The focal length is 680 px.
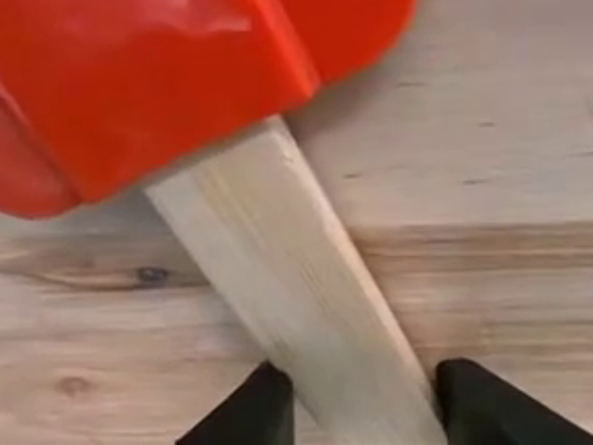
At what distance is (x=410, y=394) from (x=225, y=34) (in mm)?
53

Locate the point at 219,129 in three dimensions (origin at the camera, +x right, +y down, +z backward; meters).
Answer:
(-0.008, -0.010, -0.072)

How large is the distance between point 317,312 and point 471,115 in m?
0.031

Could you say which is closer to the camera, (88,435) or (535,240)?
(535,240)

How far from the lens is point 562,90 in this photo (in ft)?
0.238

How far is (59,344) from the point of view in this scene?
0.097m

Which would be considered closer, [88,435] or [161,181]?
[161,181]

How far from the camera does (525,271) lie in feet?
0.273

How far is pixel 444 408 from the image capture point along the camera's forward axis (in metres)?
0.096

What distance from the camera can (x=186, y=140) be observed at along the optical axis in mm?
73

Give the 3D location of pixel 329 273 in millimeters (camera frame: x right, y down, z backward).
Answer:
(4, 6, -83)

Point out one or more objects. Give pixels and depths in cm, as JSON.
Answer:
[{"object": "red-headed spatula", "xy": [82, 23], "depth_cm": 6.7}]

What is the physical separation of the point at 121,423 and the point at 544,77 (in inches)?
3.10

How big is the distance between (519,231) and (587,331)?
0.018 metres

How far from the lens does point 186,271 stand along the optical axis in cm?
9.0

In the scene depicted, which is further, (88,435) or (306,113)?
(88,435)

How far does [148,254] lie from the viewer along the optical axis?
8.9 centimetres

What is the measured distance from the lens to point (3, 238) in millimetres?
89
